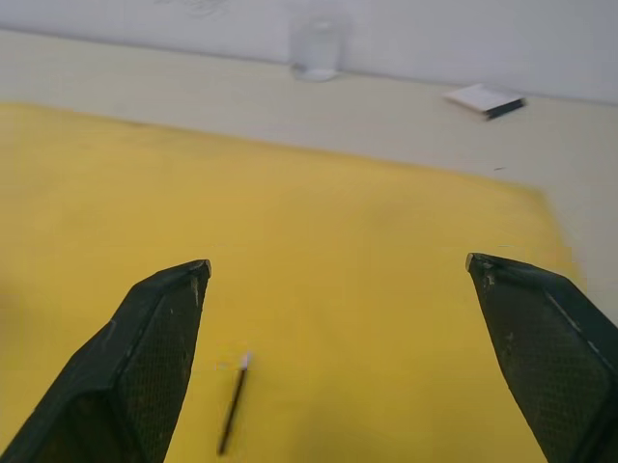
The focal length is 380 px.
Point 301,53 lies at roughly 49.7 cm from the camera.
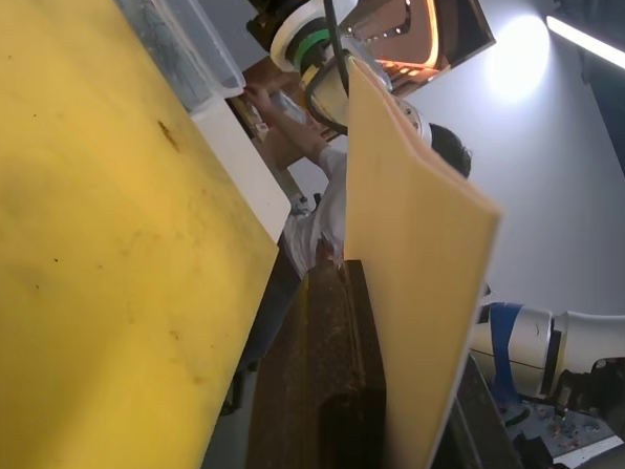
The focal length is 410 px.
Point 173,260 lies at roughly 26.6 cm from the camera.
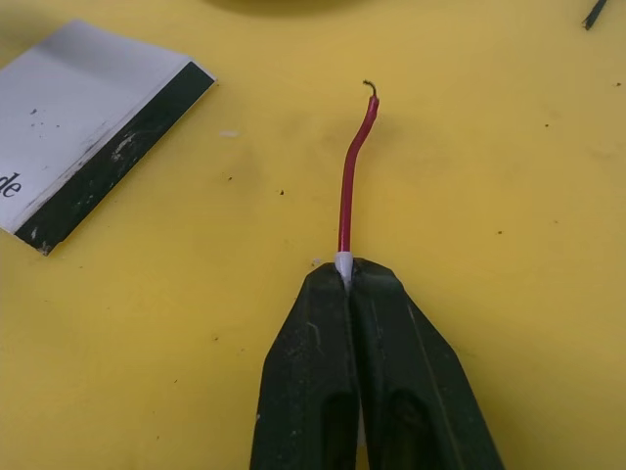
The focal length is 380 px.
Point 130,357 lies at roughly 9.1 cm from the camera.
